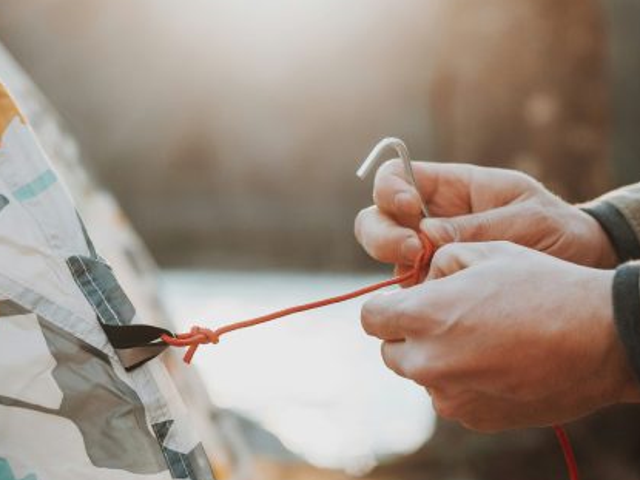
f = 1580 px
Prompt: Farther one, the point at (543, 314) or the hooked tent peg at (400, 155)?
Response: The hooked tent peg at (400, 155).

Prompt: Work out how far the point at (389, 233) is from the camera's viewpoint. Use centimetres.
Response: Roughly 88 centimetres.

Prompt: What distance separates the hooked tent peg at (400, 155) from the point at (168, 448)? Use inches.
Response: Roughly 9 inches.

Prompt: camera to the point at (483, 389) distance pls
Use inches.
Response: Roughly 31 inches.

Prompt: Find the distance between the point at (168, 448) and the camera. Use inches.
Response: Roughly 32 inches.

